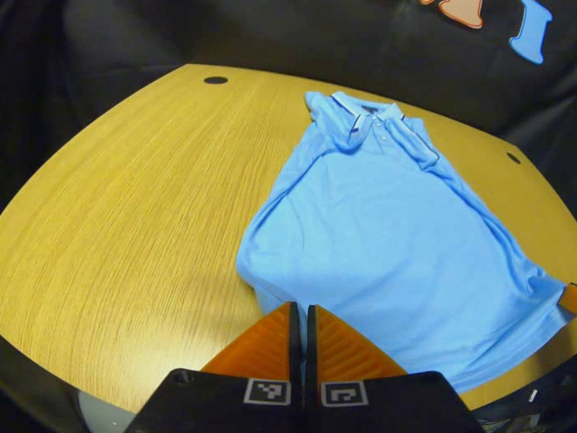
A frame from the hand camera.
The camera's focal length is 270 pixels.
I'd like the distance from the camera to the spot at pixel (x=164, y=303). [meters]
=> about 0.185 m
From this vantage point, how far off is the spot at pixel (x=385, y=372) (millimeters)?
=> about 79 mm
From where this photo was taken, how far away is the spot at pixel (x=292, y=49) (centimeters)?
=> about 50.8 cm
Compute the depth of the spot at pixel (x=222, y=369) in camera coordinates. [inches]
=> about 3.3 in
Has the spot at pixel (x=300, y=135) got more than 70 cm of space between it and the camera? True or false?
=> false
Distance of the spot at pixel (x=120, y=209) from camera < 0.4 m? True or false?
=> true
